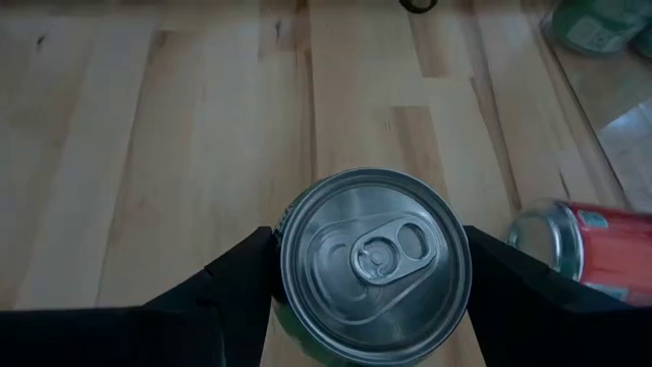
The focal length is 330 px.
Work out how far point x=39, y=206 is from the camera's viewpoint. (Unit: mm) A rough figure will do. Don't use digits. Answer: two hundred fifteen millimetres
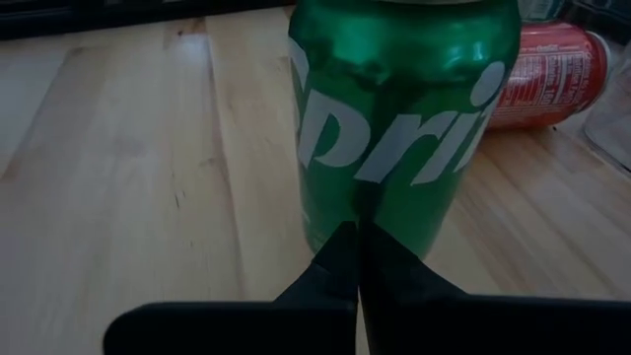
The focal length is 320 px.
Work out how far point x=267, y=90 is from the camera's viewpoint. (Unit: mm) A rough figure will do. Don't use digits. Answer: two hundred sixty-seven millimetres
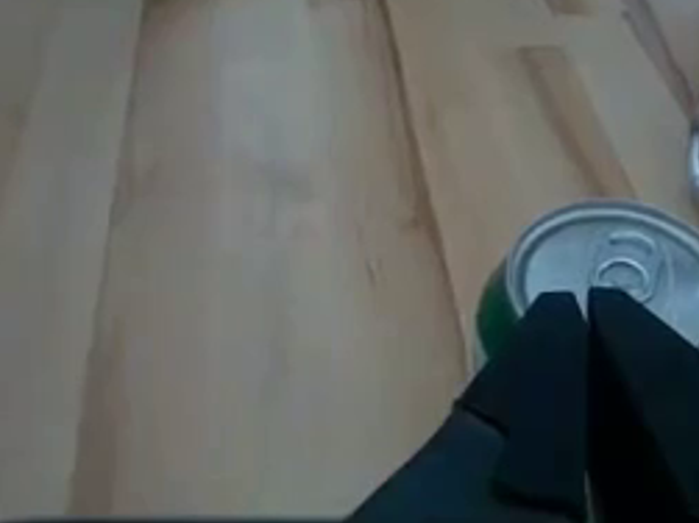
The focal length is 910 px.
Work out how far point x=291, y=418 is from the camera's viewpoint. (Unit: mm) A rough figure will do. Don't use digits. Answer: three hundred thirty-one millimetres
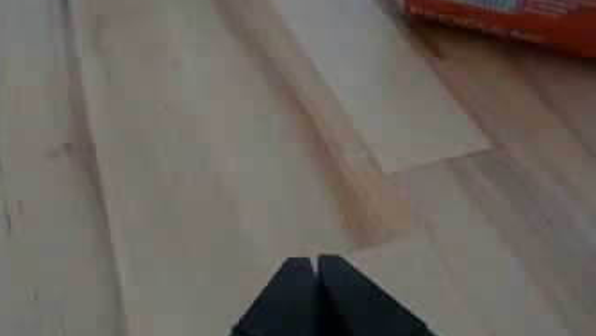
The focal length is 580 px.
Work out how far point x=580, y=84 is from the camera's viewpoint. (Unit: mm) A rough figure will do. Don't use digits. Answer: two hundred thirty-six millimetres
